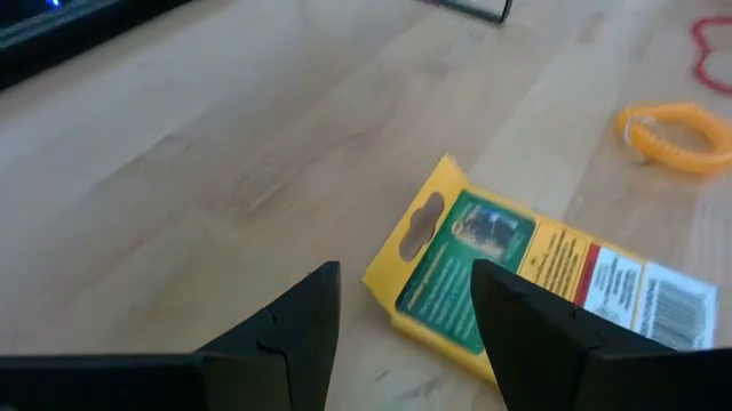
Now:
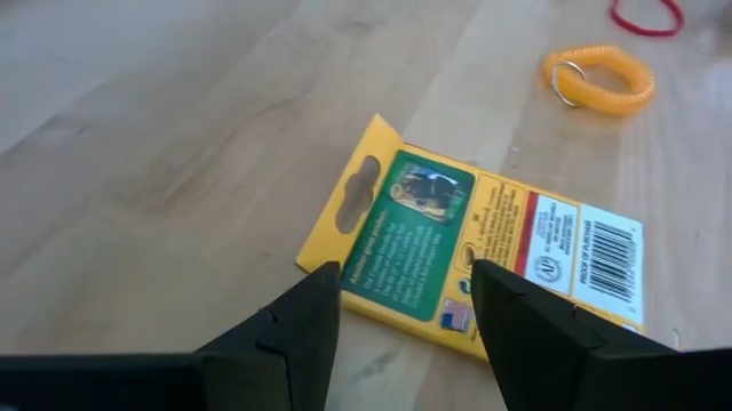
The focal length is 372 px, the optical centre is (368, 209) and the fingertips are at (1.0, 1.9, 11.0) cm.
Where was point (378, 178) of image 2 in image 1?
[441, 214]
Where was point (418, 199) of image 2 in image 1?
[477, 238]
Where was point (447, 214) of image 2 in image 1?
[505, 254]
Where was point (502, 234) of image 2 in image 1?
[559, 280]
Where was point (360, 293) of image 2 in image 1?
[415, 320]
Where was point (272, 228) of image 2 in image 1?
[340, 249]
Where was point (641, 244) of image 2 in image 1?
[712, 310]
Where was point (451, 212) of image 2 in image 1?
[508, 254]
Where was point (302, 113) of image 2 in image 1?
[377, 146]
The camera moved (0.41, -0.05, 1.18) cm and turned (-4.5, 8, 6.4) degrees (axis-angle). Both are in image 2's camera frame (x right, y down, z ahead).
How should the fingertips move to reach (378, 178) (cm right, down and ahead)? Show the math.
Same point in image 1: (441, 214)
Lens distortion: small
Corrected for the turn = (441, 214) rotated by (4.5, -8, -6.4) degrees = (387, 180)
Disparity in x = 387 - 378 = 9 px, too small to triangulate
Depth by eye ~ 14.1 cm
Right of the camera = (x - centre x) * depth / focal length = (378 - 368) * 14.1 / 372 = 0.4 cm
Down from the camera = (y - centre y) * depth / focal length = (178 - 209) * 14.1 / 372 = -1.2 cm
Offset = (right, down, depth) - fingertips = (0.4, -1.2, 14.1) - (1.0, 1.9, 11.0) = (-0.6, -3.1, 3.1) cm
Is that point where the fingertips would close? no
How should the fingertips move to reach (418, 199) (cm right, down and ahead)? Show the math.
Same point in image 1: (477, 238)
Lens distortion: small
Corrected for the turn = (477, 238) rotated by (4.5, -8, -6.4) degrees = (423, 199)
Disparity in x = 423 - 418 = 5 px, too small to triangulate
Depth by eye ~ 14.0 cm
Right of the camera = (x - centre x) * depth / focal length = (418 - 368) * 14.0 / 372 = 1.9 cm
Down from the camera = (y - centre y) * depth / focal length = (199 - 209) * 14.0 / 372 = -0.4 cm
Offset = (right, down, depth) - fingertips = (1.9, -0.4, 14.0) - (1.0, 1.9, 11.0) = (0.9, -2.3, 3.0) cm
Is that point where the fingertips would close? no
